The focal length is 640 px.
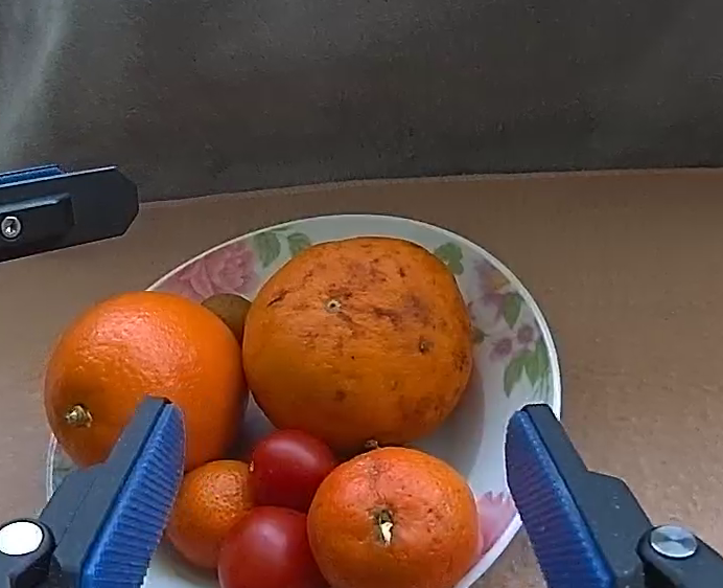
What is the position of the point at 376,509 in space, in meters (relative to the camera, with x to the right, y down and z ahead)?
(0.004, 0.049, 0.143)

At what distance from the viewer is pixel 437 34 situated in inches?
9.48

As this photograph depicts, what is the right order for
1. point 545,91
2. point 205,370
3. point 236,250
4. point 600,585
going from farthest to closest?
point 236,250 > point 545,91 > point 205,370 > point 600,585

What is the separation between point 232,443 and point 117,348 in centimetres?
5.7

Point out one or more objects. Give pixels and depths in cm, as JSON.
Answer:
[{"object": "small tangerine", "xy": [392, 527], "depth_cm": 13.9}]

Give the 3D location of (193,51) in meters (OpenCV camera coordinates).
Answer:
(-0.072, -0.104, 0.257)

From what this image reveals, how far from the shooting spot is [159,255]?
1.060ft

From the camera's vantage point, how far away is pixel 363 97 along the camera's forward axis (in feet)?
0.89

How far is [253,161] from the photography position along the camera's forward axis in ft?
1.01

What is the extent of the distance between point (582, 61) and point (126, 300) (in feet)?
0.64

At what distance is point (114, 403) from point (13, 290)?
0.22 metres

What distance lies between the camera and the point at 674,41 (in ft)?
0.72

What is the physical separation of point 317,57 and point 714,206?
0.18m

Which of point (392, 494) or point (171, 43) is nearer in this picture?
point (392, 494)

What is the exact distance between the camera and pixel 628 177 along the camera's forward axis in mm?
272

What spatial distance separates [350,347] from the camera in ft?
0.60

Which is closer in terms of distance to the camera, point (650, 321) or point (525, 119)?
point (650, 321)

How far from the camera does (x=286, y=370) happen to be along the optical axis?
188 millimetres
